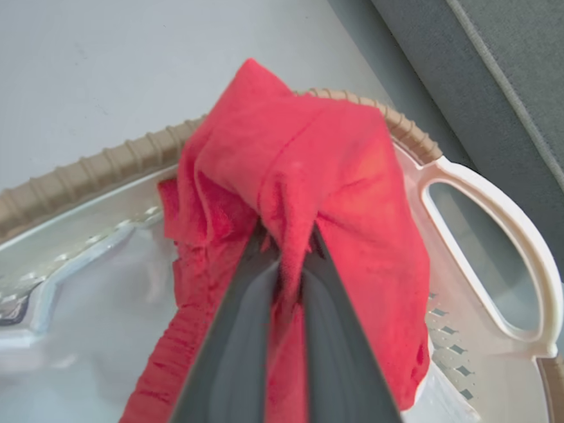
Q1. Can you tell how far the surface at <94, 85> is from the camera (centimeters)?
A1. 24.4 centimeters

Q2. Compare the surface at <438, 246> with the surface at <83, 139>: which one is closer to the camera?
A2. the surface at <438, 246>

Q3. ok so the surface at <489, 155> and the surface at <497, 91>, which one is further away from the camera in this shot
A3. the surface at <489, 155>

